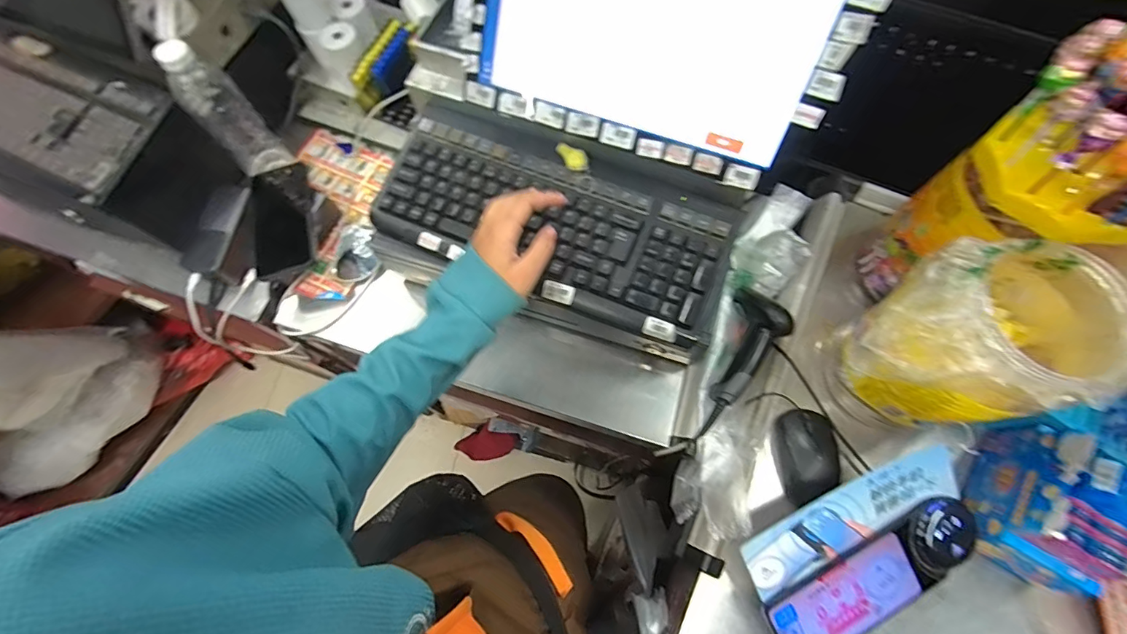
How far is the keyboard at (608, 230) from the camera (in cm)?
52.6
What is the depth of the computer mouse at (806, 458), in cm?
55.1
